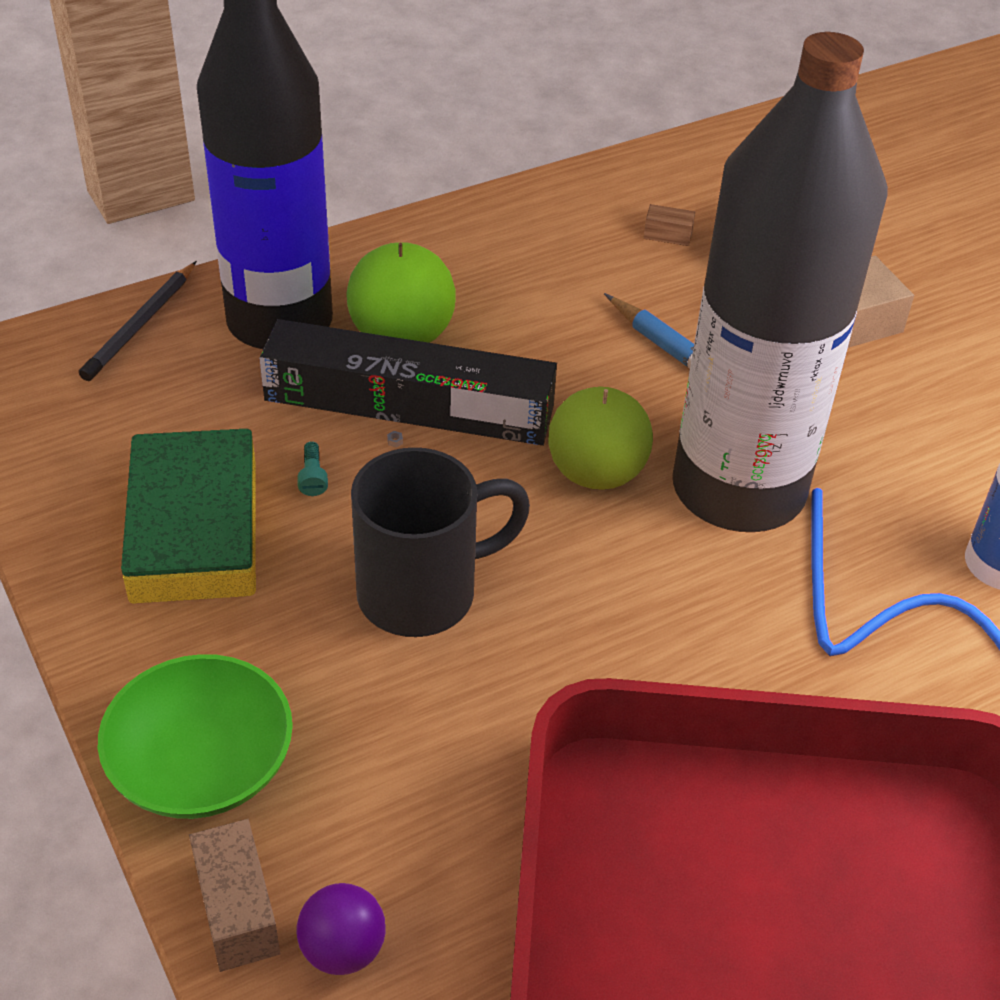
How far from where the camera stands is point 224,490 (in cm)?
90.9

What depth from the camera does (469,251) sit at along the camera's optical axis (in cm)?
113.1

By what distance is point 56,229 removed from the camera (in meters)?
2.307

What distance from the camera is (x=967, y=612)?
2.944 feet

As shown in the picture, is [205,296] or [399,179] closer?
[205,296]

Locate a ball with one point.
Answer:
(341, 929)

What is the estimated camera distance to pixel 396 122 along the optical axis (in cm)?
254.4

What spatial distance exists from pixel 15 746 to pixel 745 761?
3.547ft

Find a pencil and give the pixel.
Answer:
(134, 324)

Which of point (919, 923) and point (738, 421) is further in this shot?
point (738, 421)

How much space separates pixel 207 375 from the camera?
1026 millimetres

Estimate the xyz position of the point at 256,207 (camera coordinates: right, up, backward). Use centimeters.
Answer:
(-15.6, 18.7, -95.9)

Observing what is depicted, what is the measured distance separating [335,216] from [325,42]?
53.1 centimetres

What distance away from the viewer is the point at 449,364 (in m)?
0.981

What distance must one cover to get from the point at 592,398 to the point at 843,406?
0.200m

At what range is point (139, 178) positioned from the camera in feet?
7.511

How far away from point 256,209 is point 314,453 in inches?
6.33

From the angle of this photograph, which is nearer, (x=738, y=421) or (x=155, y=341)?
(x=738, y=421)

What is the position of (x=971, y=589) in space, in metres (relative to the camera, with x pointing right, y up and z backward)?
(0.288, -0.055, -0.915)
